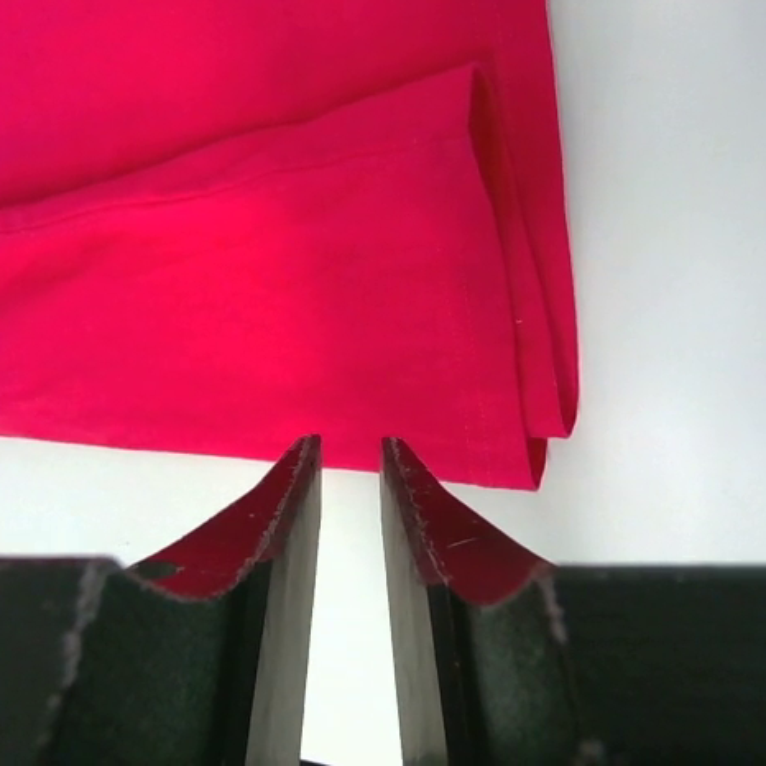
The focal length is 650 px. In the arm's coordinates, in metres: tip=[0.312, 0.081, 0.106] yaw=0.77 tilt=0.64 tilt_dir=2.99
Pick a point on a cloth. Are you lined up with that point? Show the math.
Cloth: pixel (224, 216)
Going straight down, the gripper lands at: (453, 338)
Error right in the image ~ -0.086 m
Error up in the image ~ 0.038 m
Image right, in the arm's axes = (cos(yaw), sin(yaw)) = (cos(0.77), sin(0.77)) = (0.718, 0.696)
Image up, in the arm's axes = (-sin(yaw), cos(yaw)) = (-0.696, 0.718)
Move = error right * image right + error up * image up = -0.086 * (0.718, 0.696) + 0.038 * (-0.696, 0.718) = (-0.088, -0.033) m
Target = tip + move = (0.312, 0.081) + (-0.088, -0.033) = (0.224, 0.048) m
Distance to move = sqrt((-0.088)**2 + (-0.033)**2) = 0.094 m
Lined up (within 0.02 m)? 0.094 >= 0.02, so no
